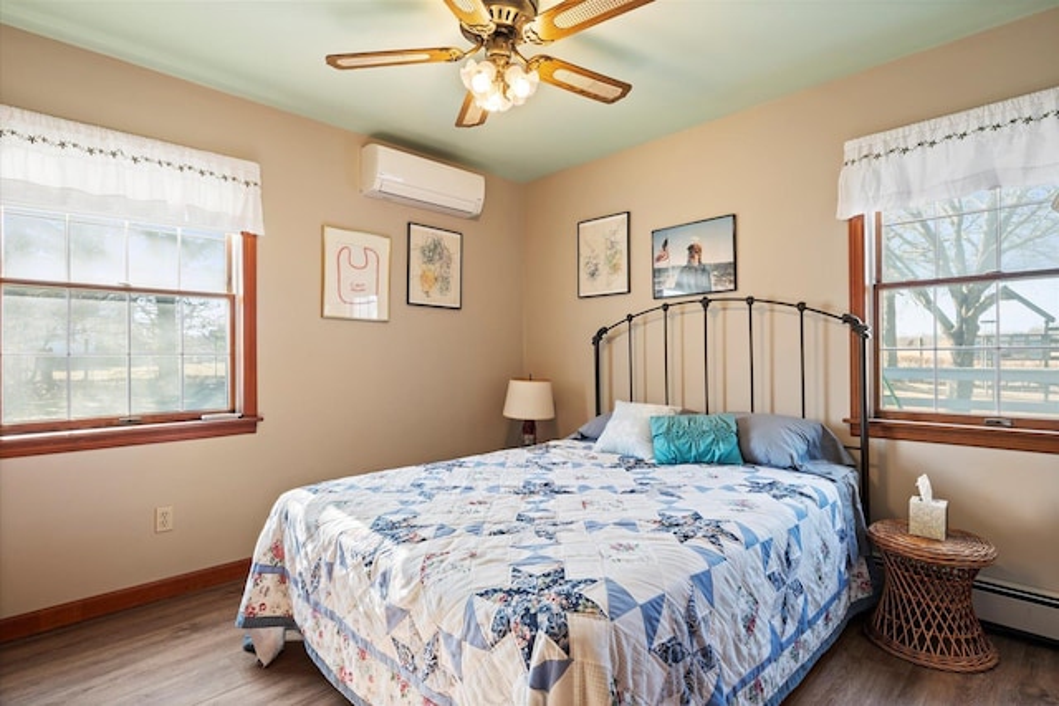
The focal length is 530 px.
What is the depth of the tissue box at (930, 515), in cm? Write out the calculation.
Opposite edges: (932, 498), (932, 539)
Physical span ≈ 16.3 cm
Span in the image = 539 - 498 = 41 px
Distance = focal length * physical span / span in the image = 530 * 16.3 / 41 = 210.7 cm
